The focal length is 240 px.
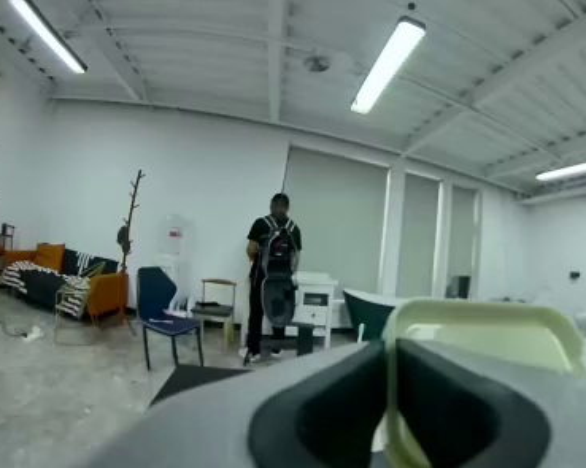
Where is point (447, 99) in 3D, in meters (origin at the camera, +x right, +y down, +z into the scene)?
(1.285, -1.237, 1.639)

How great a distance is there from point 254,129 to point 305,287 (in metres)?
2.185

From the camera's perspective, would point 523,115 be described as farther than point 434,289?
No

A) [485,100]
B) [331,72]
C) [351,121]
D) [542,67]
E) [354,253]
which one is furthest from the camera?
[354,253]

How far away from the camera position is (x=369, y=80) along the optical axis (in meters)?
1.642

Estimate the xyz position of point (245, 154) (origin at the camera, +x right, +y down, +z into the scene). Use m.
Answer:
(-0.657, -1.027, 3.202)

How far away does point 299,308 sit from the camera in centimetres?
260.8

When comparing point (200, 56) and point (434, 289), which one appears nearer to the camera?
point (200, 56)

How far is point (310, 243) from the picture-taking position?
3.285 m

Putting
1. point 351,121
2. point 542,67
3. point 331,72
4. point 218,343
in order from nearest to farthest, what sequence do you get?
point 542,67 → point 331,72 → point 218,343 → point 351,121

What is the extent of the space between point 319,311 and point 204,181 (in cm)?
213.7

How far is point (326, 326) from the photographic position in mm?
2617

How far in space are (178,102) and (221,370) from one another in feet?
10.761

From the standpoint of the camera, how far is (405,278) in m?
3.285

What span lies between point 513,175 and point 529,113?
2000 mm

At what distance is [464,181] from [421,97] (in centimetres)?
213.3

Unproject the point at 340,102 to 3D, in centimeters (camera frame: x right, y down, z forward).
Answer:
(47.6, -154.8, 256.6)

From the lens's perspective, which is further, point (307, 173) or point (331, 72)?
point (307, 173)

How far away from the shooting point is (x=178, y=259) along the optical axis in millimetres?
2901

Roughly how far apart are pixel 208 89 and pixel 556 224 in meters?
6.045

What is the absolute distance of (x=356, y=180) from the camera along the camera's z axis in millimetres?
3362

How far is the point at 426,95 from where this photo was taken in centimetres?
201.3

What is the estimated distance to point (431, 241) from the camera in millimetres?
3344
